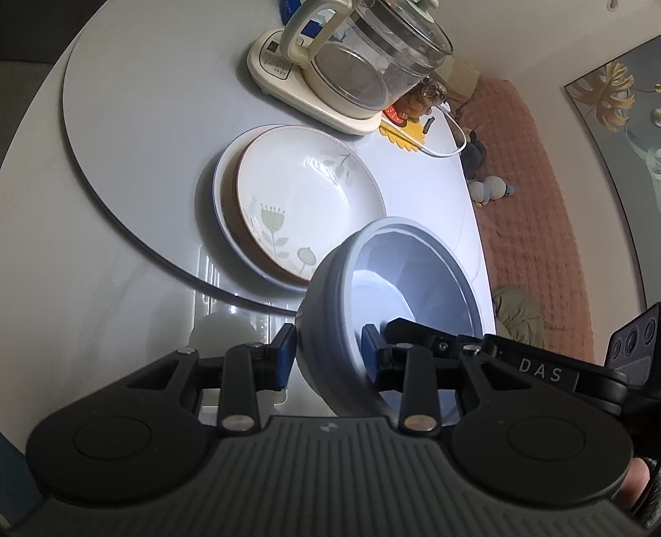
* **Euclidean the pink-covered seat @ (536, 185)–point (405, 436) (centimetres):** 175.7
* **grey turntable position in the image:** (144, 124)
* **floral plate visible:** Yes.
